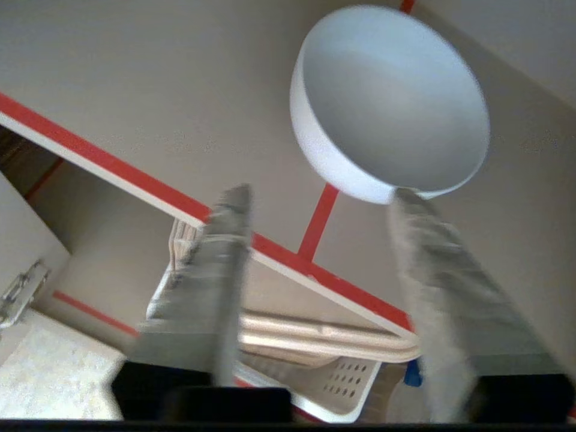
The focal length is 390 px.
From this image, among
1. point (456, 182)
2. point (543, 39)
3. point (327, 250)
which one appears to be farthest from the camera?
point (543, 39)

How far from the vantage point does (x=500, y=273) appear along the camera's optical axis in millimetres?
269

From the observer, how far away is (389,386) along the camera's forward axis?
1.655ft

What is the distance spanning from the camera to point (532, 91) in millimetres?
342

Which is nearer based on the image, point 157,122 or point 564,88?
point 157,122

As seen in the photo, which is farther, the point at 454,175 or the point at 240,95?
the point at 240,95

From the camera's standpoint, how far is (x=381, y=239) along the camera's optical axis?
248mm

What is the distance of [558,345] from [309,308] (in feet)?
0.578

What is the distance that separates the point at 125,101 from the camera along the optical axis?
22.0 centimetres

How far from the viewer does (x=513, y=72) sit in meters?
0.342

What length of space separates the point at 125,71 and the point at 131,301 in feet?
1.373

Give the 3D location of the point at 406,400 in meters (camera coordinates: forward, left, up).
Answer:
(0.477, -0.146, -0.228)

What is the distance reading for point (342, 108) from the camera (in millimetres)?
246

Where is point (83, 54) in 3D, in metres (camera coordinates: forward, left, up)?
(0.219, 0.114, 0.090)

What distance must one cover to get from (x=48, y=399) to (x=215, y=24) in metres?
0.592

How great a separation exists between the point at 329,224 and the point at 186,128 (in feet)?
0.334

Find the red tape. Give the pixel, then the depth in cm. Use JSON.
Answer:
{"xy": [318, 219], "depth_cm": 23.8}

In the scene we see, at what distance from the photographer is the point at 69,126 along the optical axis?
207mm
